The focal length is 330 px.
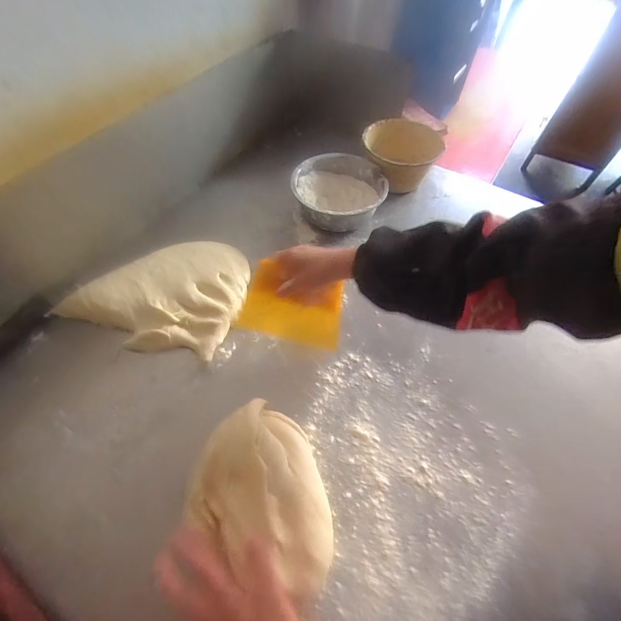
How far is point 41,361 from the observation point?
20.60 inches

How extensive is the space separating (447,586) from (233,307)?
45.8cm

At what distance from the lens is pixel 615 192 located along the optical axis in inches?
82.24

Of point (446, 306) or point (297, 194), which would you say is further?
point (297, 194)

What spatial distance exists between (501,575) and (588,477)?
0.171 m

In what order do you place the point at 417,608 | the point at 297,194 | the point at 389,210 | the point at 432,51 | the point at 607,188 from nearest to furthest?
the point at 417,608, the point at 297,194, the point at 389,210, the point at 432,51, the point at 607,188

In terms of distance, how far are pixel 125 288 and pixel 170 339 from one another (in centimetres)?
11.8

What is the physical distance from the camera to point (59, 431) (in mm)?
458

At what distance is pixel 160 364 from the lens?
1.671 feet

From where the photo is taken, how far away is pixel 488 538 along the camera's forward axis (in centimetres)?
39.9

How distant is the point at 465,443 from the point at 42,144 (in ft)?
2.329

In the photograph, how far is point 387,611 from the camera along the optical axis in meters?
0.363

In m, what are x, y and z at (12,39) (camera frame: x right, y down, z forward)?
(-0.382, -0.348, 0.430)

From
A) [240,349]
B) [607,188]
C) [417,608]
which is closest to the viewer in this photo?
[417,608]

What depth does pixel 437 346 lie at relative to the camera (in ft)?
1.754

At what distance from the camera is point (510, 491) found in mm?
425

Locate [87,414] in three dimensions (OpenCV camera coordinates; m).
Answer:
(-0.313, 0.146, 0.470)

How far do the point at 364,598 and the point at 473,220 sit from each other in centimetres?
42.9

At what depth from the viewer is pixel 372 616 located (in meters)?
0.361

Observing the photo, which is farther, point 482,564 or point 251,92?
point 251,92

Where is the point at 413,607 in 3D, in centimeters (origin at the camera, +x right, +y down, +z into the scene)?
(11.3, 32.4, 36.5)

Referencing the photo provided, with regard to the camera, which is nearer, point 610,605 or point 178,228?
point 610,605

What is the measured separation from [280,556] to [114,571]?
20.6 cm
